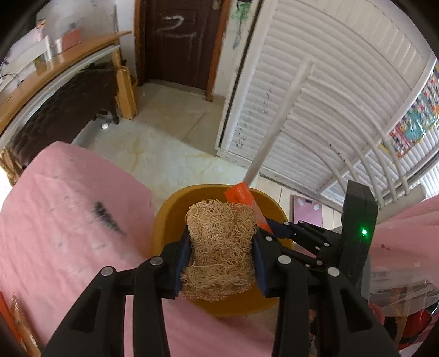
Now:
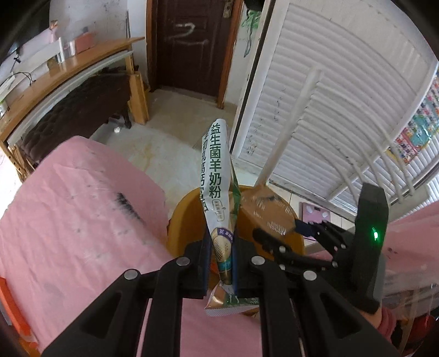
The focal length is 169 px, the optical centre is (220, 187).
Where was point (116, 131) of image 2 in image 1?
[104, 127]
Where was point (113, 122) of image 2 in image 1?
[100, 119]
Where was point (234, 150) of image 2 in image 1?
[223, 143]
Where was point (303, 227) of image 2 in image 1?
moved
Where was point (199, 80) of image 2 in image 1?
[187, 73]
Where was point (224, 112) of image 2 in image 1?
[212, 104]
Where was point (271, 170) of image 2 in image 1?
[260, 164]
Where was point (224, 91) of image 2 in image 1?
[213, 83]
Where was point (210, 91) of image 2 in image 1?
[199, 84]
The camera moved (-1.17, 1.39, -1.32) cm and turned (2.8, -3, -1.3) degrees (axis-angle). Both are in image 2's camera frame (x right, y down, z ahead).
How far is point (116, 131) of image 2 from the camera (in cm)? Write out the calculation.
Same point in image 1: (104, 127)
Lens distortion: too large to triangulate
Depth by eye: about 116.8 cm
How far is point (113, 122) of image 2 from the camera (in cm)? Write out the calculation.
Same point in image 1: (100, 119)
Lens distortion: too large to triangulate
Depth by eye: about 122.3 cm
